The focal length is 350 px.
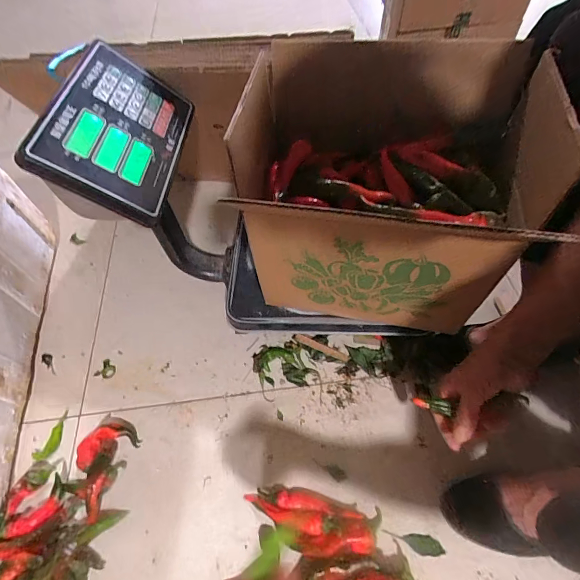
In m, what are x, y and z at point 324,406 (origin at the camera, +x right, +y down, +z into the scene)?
(0.054, 0.186, 0.569)

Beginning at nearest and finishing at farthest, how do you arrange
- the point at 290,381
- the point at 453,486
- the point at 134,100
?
the point at 134,100, the point at 453,486, the point at 290,381

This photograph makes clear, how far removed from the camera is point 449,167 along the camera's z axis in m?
0.405

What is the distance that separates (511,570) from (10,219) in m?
0.918

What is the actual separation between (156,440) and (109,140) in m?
0.434

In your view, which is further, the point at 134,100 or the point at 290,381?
the point at 290,381

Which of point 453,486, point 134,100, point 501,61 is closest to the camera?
point 501,61

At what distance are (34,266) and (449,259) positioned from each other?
707 mm

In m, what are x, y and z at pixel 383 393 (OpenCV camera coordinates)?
(0.149, 0.166, 0.576)

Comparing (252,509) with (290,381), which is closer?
(252,509)

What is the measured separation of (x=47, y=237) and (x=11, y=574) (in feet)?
1.825

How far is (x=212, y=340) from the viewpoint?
2.071ft

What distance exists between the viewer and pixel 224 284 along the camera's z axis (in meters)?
0.652

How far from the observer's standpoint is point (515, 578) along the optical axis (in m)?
0.456

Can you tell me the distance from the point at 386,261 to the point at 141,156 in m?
0.317

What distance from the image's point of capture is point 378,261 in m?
0.415

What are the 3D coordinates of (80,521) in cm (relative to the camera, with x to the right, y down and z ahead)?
(-29.5, 32.6, 48.9)

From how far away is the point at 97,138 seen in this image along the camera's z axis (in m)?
0.387

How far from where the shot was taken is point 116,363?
0.611 metres

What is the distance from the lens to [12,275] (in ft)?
1.927

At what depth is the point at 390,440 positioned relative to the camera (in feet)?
1.770

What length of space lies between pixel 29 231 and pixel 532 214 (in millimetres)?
805
